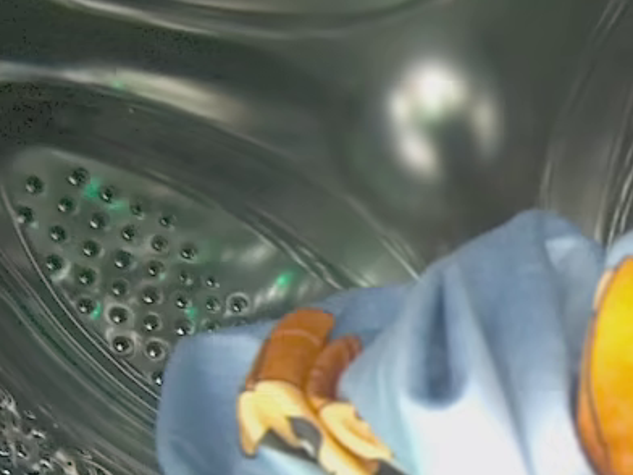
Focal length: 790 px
1. Determine the distance from the surface at [373, 79] to the surface at [280, 2]. (in centimetres) No need to be exact. Format: JSON
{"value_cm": 5}
2. Does the surface at [357, 71] sit beyond the 100 centimeters mark from the camera? Format: JSON
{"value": false}
3. Measure the straight-line distance from the surface at [231, 176] to the surface at [280, 26]. (in centimetres) No need to be exact. Format: JSON
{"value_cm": 8}
4. Tell me the distance between the camera and the surface at [417, 209]. (in centimetres) No need to be exact. Format: JSON
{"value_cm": 41}
5. Estimate the distance from the camera to the surface at [373, 79]. (in centimetres) No need to be exact. Format: JSON
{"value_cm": 39}
